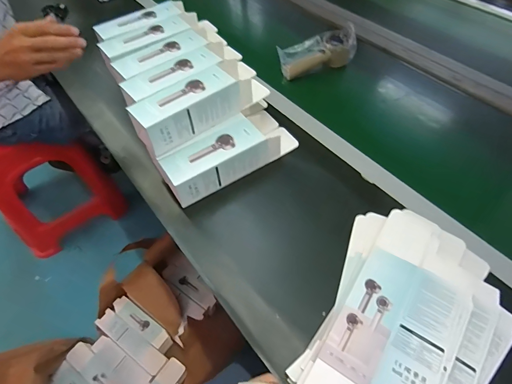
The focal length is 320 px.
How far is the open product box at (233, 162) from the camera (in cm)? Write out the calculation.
Endpoints: (170, 190), (284, 128)
Actual size ≈ 21.5 cm
Size in the image = √((284 − 170)² + (190 − 128)²) = 130 px
Depth = focal length × actual size / size in the image = 320 × 21.5 / 130 = 52.9 cm
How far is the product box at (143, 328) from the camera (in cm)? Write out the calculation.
Endpoints: (116, 300), (169, 347)
Actual size ≈ 23.3 cm
Size in the image = √((169 − 116)² + (347 − 300)²) = 71 px
Depth = focal length × actual size / size in the image = 320 × 23.3 / 71 = 105.0 cm
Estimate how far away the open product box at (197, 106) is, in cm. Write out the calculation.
Endpoints: (137, 134), (251, 78)
Actual size ≈ 20.3 cm
Size in the image = √((251 − 137)² + (134 − 78)²) = 127 px
Depth = focal length × actual size / size in the image = 320 × 20.3 / 127 = 51.1 cm
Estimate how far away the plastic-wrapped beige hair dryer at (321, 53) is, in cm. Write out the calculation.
Endpoints: (280, 66), (356, 40)
Actual size ≈ 17.6 cm
Size in the image = √((356 − 280)² + (66 − 40)²) = 80 px
Depth = focal length × actual size / size in the image = 320 × 17.6 / 80 = 70.4 cm
